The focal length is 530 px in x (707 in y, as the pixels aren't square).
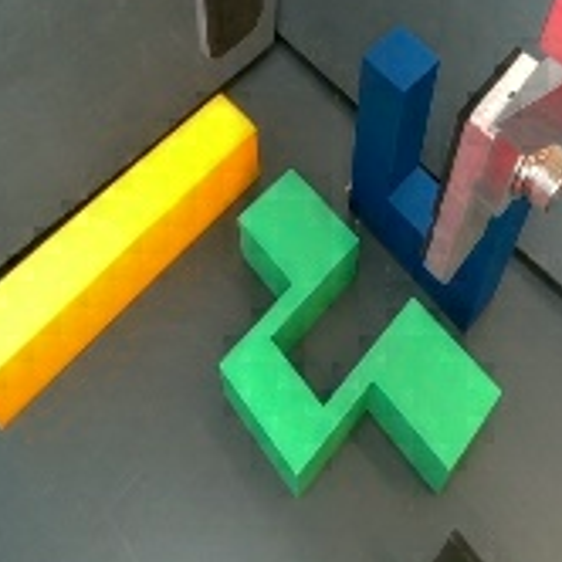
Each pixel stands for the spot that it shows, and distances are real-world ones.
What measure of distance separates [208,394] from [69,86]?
182 millimetres

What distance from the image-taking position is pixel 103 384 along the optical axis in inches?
12.40

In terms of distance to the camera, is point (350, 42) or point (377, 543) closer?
point (377, 543)

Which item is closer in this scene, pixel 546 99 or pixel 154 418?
pixel 546 99

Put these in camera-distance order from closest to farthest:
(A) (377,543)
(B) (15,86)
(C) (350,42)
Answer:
(A) (377,543) → (B) (15,86) → (C) (350,42)

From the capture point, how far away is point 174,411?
1.007ft

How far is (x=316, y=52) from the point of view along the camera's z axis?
0.412 meters

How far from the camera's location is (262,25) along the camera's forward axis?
418 millimetres

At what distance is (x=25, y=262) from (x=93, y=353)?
0.055 m

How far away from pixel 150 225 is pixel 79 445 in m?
0.100

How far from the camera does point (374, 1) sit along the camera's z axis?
383mm

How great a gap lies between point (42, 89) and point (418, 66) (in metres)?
0.239

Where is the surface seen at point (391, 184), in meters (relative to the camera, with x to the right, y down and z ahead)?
(0.066, -0.044, 0.316)

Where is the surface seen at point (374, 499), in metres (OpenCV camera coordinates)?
(0.049, 0.086, 0.285)

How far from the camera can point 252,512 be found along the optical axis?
28.3 cm

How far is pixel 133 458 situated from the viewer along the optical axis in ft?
0.973

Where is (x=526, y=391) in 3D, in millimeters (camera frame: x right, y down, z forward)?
(143, 48, 307)

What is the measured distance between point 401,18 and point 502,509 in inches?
9.91

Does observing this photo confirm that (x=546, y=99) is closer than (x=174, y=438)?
Yes

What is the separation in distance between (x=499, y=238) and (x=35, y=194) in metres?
0.285

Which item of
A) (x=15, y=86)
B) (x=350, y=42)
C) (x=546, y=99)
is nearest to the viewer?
(x=546, y=99)

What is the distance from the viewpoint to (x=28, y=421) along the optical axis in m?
0.306

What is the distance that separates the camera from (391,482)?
28.8cm
